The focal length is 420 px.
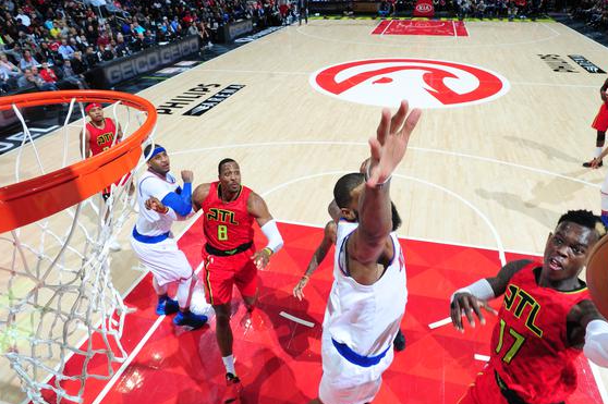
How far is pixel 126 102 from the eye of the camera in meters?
3.19

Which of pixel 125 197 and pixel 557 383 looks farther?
pixel 125 197

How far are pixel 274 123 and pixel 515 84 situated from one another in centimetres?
663

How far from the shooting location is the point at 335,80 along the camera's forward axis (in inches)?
451

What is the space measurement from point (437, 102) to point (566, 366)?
837cm

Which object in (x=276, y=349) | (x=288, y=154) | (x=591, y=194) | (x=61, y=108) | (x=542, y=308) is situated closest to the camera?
(x=542, y=308)

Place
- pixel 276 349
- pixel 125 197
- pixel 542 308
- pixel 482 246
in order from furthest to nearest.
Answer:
pixel 482 246 → pixel 276 349 → pixel 125 197 → pixel 542 308

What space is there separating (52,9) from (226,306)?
16.0m

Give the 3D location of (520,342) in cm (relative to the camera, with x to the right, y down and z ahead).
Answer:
(103, 67, 202)

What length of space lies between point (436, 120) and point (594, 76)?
19.8 ft

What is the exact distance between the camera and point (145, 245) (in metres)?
3.72

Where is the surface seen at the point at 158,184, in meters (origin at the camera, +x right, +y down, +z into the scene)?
(-1.18, -0.14, 3.48)

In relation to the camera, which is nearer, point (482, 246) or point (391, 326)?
point (391, 326)

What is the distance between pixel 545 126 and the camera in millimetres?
8183

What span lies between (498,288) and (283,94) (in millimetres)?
8945

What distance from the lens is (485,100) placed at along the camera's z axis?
9675 millimetres

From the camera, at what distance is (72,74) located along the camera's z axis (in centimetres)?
1028

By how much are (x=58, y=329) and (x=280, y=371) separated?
2173 millimetres

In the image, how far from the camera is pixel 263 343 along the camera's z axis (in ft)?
12.4

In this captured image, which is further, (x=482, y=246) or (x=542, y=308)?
(x=482, y=246)

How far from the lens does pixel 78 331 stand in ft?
13.2

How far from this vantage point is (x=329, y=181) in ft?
21.1

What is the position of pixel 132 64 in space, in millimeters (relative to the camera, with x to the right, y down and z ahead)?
(-4830, -3875, 11925)
